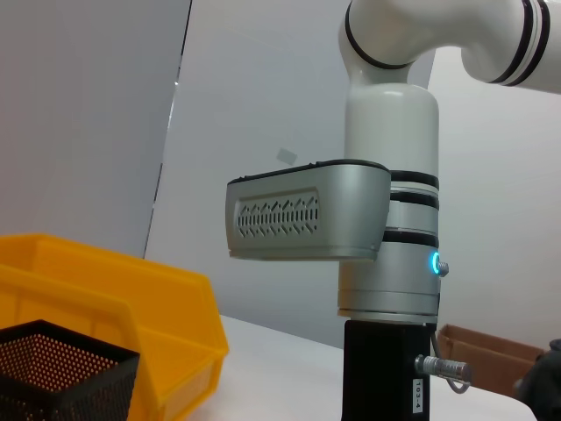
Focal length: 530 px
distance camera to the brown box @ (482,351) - 118.4 in.
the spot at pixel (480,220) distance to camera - 113.8 in.
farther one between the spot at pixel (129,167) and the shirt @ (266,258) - Not in the image.
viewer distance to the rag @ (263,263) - Not in frame.
